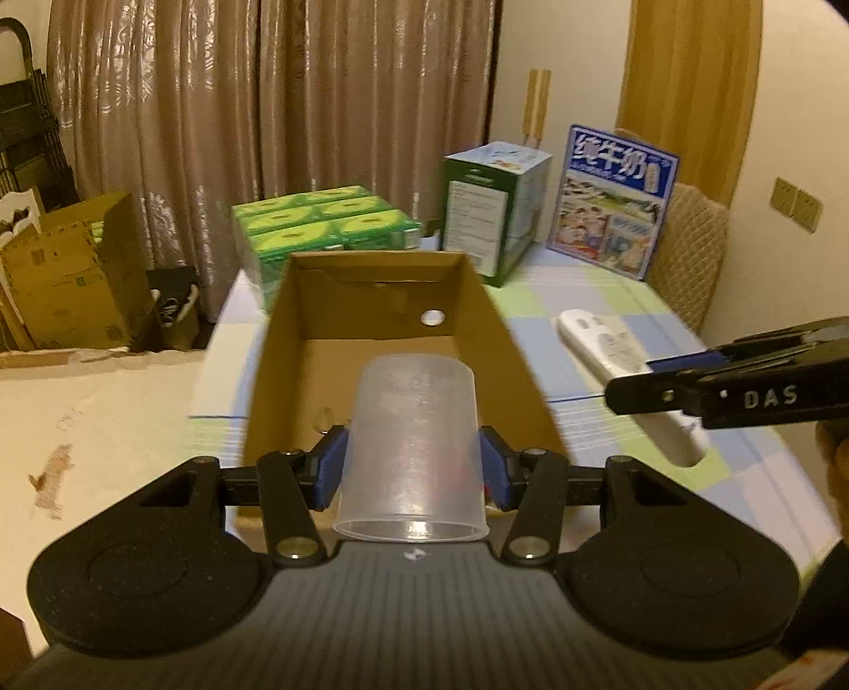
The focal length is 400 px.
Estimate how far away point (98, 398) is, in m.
0.704
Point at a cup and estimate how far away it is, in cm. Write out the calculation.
Location: (412, 450)
Endpoints: (346, 448), (480, 448)
Size in pixels = 480 - 346 = 134 px
Real size ≈ 4.6 cm
Distance from the camera = focal length * real size / size in pixels = 400 * 4.6 / 134 = 13.7 cm
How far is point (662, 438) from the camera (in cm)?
16.7
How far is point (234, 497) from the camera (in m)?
0.088
